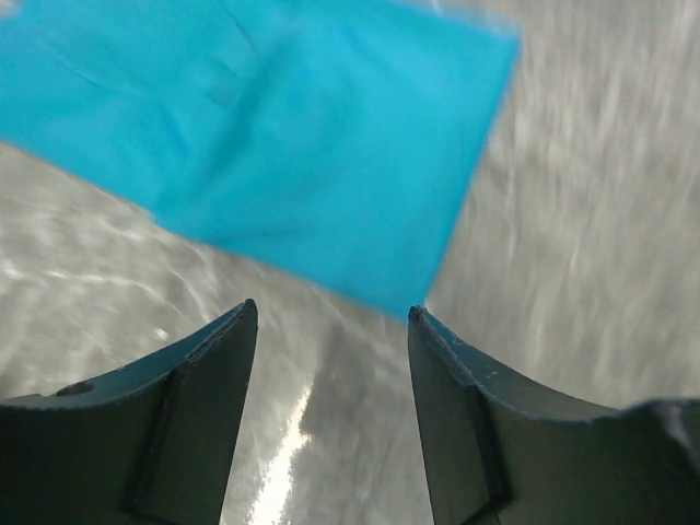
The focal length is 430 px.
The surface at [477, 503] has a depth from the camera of 7.2 centimeters.
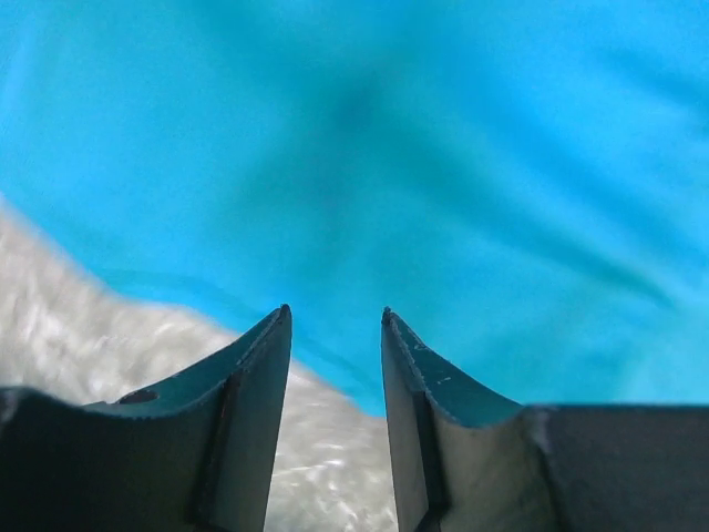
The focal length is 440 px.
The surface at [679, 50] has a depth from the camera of 20.0 centimeters.
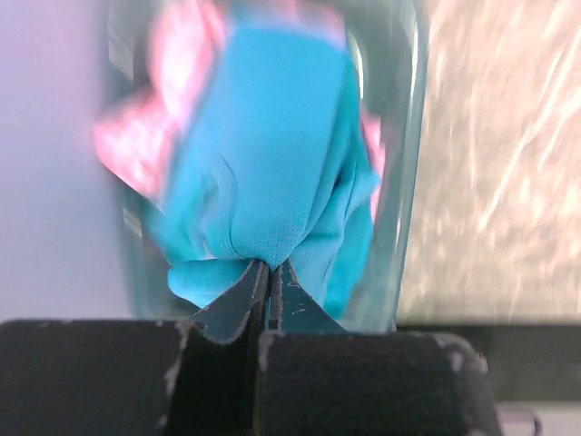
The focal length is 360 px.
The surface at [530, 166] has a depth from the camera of 38.3 centimeters.
